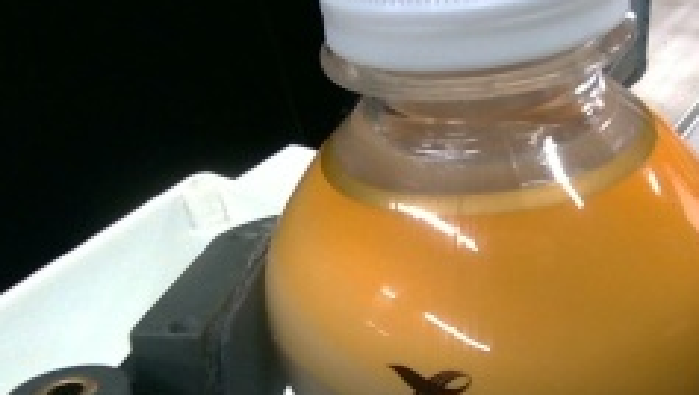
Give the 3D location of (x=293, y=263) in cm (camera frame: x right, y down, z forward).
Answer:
(-0.7, 0.8, 8.1)

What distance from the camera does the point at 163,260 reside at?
346mm

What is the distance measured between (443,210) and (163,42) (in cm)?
119.3

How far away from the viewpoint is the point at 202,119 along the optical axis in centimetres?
127.2

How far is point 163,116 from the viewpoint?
121.4 centimetres

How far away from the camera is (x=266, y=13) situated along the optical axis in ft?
4.342

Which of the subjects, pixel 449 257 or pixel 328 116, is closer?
pixel 449 257

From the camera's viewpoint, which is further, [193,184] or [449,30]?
[193,184]

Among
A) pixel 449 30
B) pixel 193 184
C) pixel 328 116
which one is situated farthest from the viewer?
pixel 328 116

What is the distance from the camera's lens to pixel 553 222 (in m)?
0.066

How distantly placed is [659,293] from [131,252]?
0.991 feet

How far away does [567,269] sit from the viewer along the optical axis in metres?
0.065

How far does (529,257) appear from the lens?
65mm

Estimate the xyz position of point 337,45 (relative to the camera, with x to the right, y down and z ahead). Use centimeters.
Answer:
(-0.1, -1.7, 7.4)

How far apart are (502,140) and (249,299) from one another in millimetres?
40

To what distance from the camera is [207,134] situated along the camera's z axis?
1.291 meters

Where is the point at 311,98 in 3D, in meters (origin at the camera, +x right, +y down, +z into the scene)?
(-0.078, -0.215, 1.458)

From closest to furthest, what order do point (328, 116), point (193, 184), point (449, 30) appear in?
1. point (449, 30)
2. point (193, 184)
3. point (328, 116)

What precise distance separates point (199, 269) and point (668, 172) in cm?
6.3

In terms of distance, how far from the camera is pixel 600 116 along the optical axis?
7.2 centimetres

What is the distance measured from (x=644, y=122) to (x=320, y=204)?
0.041 meters

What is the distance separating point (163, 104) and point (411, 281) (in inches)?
47.22
